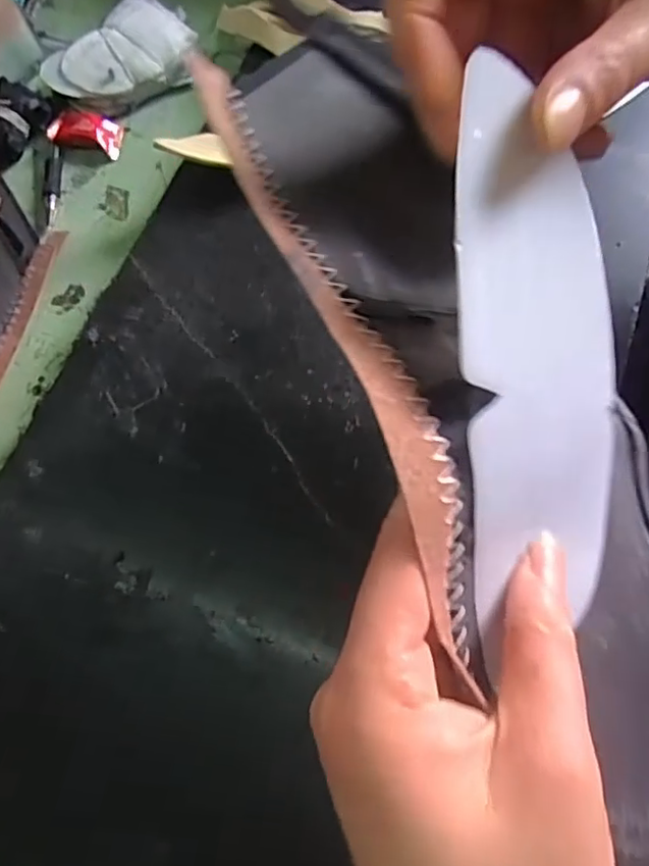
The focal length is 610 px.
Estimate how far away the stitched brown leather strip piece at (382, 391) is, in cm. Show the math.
Edge pixels: (198, 52), (483, 700)
Real span ≈ 19.9 cm
Apparent span = √((483 − 198)² + (700 − 52)²) = 708 px
Depth = focal length × real span / apparent span = 610 × 19.9 / 708 = 17.1 cm
